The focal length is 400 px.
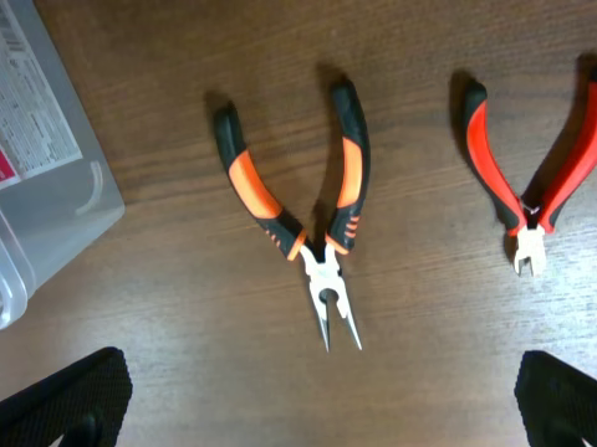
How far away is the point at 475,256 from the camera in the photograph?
0.228 metres

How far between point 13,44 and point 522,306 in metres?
0.303

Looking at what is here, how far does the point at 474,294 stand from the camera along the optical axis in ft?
0.780

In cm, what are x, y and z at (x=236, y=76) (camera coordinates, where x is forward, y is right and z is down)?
(21.2, -3.2, -7.7)

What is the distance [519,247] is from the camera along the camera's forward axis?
0.698 ft

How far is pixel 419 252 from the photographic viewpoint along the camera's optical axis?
233mm

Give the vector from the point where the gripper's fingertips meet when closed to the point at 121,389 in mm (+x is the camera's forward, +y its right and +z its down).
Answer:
(0, -46, 4)

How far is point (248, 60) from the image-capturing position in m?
0.208

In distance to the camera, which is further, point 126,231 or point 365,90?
point 126,231

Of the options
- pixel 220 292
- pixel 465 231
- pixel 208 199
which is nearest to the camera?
pixel 465 231

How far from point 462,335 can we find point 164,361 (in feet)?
0.695

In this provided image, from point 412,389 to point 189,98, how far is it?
235mm

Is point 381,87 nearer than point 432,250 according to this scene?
Yes

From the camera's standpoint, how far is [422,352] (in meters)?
0.261

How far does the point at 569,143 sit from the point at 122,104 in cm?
23.9

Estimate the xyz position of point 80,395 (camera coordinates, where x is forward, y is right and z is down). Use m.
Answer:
(0.079, -0.042, 0.033)

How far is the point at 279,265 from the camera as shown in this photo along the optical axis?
0.253 m

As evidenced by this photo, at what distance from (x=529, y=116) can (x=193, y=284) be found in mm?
221

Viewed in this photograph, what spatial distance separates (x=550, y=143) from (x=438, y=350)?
5.64 inches

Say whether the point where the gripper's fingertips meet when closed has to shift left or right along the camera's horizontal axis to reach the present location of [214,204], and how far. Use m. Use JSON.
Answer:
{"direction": "left", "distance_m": 0.055}

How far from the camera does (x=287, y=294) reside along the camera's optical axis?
0.261 m

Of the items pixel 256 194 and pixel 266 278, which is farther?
pixel 266 278

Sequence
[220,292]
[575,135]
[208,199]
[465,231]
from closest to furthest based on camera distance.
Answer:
1. [575,135]
2. [465,231]
3. [208,199]
4. [220,292]

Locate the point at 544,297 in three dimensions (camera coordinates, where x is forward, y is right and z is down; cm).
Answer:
(23.0, 14.6, 4.4)

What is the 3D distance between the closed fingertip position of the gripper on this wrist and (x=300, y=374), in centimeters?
20.5

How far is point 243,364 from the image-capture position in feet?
0.958

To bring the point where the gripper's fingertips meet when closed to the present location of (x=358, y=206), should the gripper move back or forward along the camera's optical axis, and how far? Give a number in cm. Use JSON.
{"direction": "forward", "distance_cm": 11.8}
